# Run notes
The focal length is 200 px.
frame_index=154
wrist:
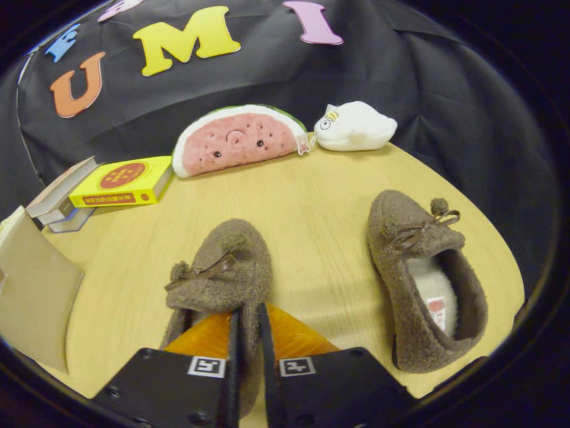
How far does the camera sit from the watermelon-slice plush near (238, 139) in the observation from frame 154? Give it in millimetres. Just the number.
384
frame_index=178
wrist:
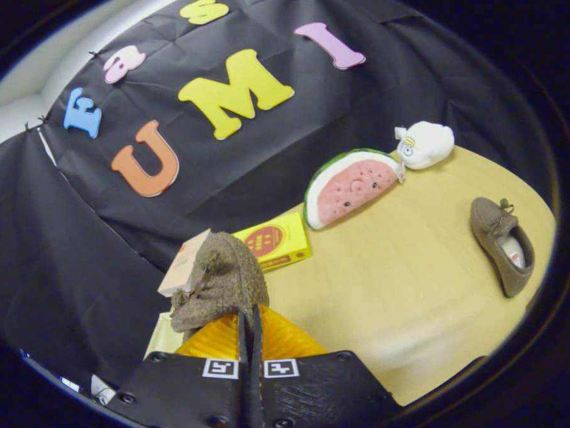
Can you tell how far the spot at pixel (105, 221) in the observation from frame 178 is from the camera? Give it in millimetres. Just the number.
755
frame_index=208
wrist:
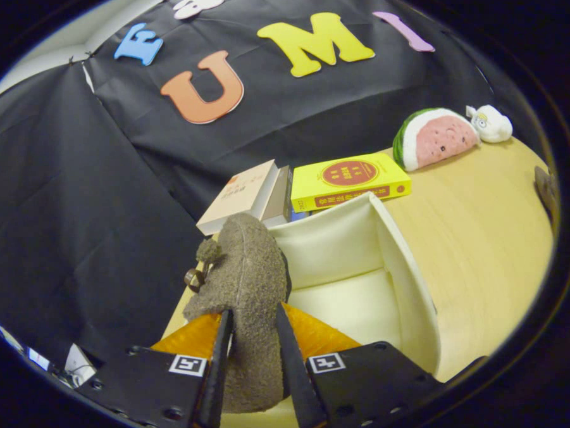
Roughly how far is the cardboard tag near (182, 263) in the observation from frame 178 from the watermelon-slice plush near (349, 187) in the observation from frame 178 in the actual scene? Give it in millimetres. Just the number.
581
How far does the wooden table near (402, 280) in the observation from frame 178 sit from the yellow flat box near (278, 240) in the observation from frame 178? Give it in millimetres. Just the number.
334
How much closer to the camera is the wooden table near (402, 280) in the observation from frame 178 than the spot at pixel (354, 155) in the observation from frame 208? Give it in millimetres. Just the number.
424
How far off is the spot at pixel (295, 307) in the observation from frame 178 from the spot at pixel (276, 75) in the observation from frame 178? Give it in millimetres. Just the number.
836
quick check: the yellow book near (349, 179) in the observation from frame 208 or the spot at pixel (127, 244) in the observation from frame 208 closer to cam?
yellow book near (349, 179) in the observation from frame 208
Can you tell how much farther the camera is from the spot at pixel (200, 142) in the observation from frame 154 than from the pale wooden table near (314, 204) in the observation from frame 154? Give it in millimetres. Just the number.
68
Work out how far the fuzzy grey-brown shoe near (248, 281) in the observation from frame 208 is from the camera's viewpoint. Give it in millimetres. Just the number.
139
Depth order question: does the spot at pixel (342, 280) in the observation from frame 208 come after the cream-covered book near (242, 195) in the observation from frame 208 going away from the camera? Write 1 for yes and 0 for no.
0
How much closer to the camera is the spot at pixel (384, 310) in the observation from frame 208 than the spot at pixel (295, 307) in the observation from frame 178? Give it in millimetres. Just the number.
176
